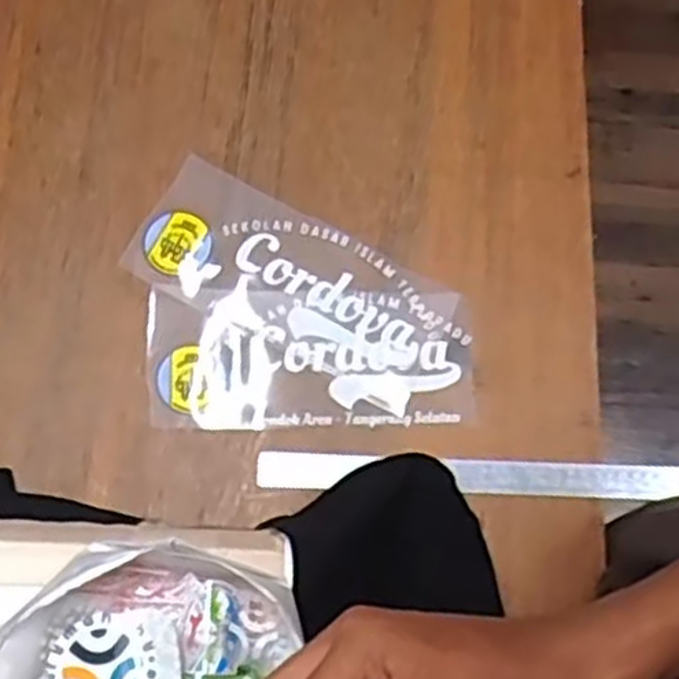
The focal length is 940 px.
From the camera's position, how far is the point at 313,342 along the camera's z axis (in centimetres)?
72.0

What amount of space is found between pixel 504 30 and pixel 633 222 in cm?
90.9

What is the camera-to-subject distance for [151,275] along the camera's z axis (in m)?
0.73

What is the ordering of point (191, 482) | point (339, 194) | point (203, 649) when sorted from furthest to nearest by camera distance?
point (339, 194)
point (191, 482)
point (203, 649)

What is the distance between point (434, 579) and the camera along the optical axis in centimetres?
64.5

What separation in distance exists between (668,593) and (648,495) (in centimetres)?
36.0

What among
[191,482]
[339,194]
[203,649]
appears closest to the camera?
[203,649]

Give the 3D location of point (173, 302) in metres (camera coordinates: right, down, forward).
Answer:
(-0.129, -0.029, 0.724)

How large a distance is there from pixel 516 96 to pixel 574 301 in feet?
0.60

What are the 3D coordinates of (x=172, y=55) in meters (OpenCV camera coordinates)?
(-0.138, -0.233, 0.776)

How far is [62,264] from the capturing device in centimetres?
72.4

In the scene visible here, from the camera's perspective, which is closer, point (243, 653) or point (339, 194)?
point (243, 653)

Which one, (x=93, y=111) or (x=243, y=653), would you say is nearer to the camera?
(x=243, y=653)

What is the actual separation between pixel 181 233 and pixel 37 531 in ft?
0.96

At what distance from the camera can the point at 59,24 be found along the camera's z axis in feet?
2.58

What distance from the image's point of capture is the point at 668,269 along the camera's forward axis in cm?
162.3

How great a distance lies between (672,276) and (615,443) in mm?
326

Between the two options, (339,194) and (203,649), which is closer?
(203,649)

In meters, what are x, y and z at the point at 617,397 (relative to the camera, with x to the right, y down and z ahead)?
(0.458, 0.095, 1.547)

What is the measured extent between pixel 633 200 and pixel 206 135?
108.9 cm

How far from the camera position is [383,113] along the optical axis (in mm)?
777

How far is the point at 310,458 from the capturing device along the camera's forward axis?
0.69m

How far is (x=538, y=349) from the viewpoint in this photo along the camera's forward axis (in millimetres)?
731
